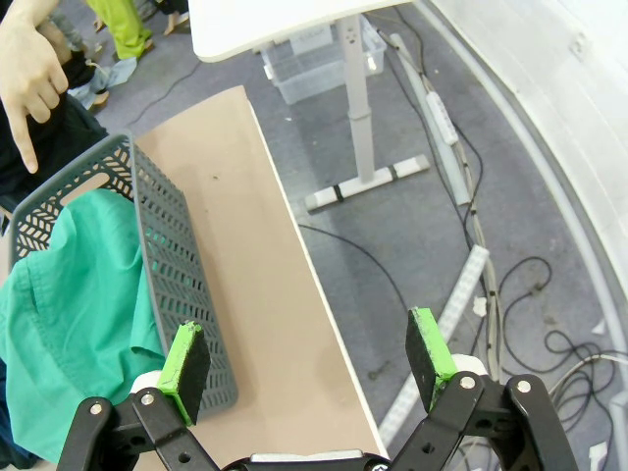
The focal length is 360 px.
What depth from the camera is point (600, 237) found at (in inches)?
40.51

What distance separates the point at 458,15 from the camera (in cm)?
137.6

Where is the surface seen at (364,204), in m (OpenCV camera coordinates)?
(0.196, -0.151, 1.353)

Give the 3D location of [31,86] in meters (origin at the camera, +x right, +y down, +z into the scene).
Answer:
(-0.286, -0.160, 0.255)

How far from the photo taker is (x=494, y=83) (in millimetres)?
1372

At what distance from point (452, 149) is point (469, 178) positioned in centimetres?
13.9

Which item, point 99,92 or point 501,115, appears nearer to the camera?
point 501,115

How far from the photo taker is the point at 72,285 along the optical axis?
0.901 ft

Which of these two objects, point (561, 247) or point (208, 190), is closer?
point (208, 190)

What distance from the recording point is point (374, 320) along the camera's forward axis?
121.8cm

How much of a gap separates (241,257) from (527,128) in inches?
56.15

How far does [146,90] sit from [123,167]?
1830 mm

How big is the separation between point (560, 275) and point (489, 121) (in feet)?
2.33

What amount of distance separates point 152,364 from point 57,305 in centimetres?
10.3

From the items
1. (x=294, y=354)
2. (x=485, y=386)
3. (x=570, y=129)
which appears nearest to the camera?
(x=485, y=386)

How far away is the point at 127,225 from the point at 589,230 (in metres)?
1.45

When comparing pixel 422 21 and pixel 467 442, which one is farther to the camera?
pixel 422 21

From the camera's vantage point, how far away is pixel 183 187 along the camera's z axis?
0.43m

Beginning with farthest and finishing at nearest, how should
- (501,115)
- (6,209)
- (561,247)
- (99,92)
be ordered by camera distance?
1. (99,92)
2. (501,115)
3. (561,247)
4. (6,209)

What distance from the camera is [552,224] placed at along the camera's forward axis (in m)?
1.17

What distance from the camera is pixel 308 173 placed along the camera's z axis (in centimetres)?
144.2

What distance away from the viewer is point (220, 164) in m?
0.43

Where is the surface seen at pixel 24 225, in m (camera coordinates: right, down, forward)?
(-0.370, -0.024, 0.350)
